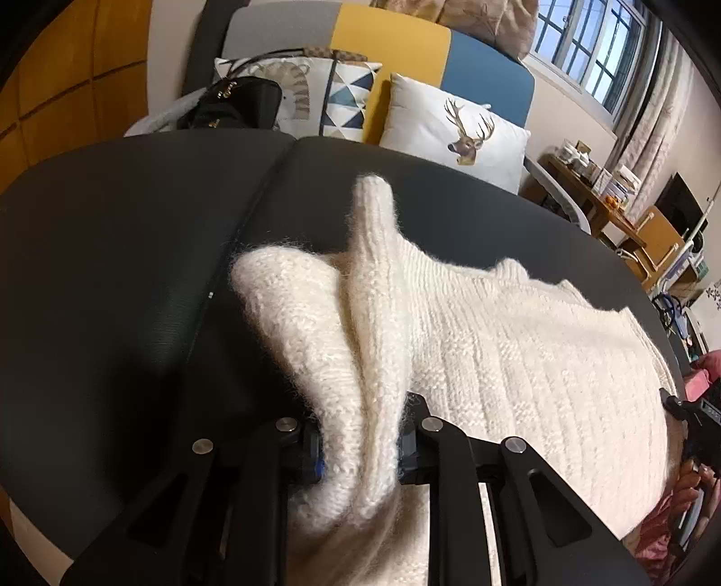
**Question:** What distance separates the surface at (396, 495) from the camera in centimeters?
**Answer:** 7.0

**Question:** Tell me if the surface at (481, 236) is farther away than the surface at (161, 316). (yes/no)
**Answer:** yes

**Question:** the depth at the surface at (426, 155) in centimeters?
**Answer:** 71.9

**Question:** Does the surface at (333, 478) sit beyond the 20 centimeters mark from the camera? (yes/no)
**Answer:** no

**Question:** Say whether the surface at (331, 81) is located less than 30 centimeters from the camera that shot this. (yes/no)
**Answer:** no

